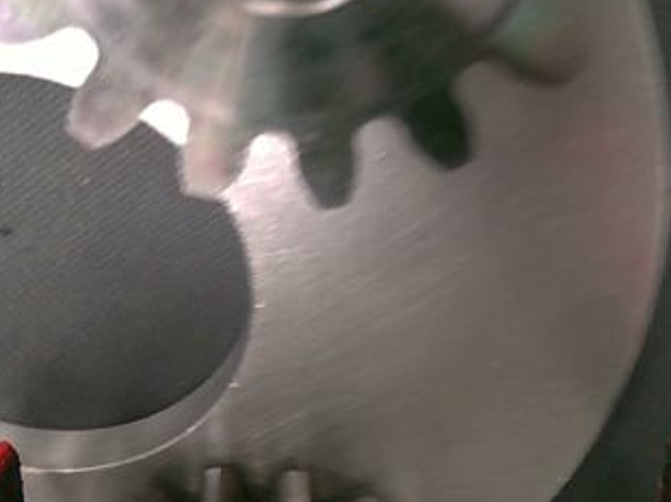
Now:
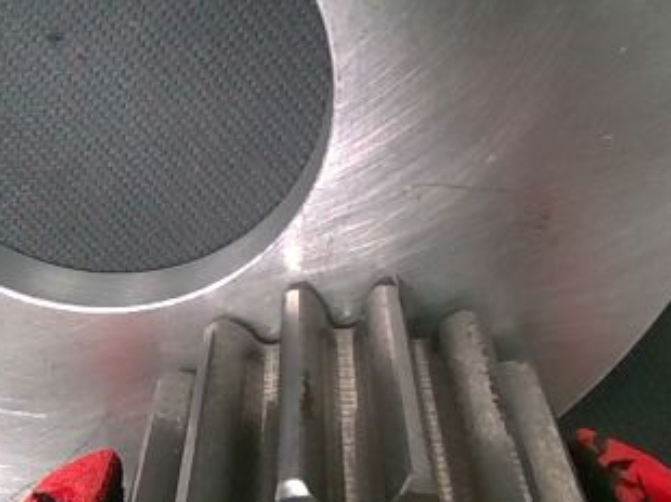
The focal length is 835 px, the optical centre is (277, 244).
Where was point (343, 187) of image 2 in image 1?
[258, 386]
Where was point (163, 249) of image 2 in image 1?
[94, 416]
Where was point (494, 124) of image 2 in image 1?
[396, 345]
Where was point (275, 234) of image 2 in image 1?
[197, 417]
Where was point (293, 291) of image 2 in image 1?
[212, 469]
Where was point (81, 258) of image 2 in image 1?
[17, 417]
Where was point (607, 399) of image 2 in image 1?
out of view
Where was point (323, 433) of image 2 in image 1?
out of view
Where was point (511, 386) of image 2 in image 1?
out of view
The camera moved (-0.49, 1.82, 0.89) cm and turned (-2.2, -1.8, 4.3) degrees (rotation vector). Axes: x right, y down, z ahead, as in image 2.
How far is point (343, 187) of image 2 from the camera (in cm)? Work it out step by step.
In image 1: (258, 386)
Lens distortion: small
Without the rotation = (258, 386) rotated by (2.2, 1.8, -4.3) degrees = (294, 353)
Disparity in y = 353 - 187 = 166 px
Pixels from centre = 353 - 244 = 109 px
Depth = (focal length × move down - pixels from centre × move ahead) / disparity = (835 × 1.82 - 109 × 0.89) / 166 = (1519.7 - 97.01) / 166 = 1422.69 / 166 = 8.6 cm
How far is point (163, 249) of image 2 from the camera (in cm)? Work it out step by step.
In image 1: (94, 416)
Lens distortion: small
Without the rotation = (94, 416) rotated by (2.2, 1.8, -4.3) degrees = (135, 394)
Disparity in y = 394 - 249 = 145 px
Pixels from centre = 394 - 244 = 150 px
Depth = (focal length × move down - pixels from centre × move ahead) / disparity = (835 × 1.82 - 150 × 0.89) / 145 = (1519.7 - 133.5) / 145 = 1386.2 / 145 = 9.6 cm
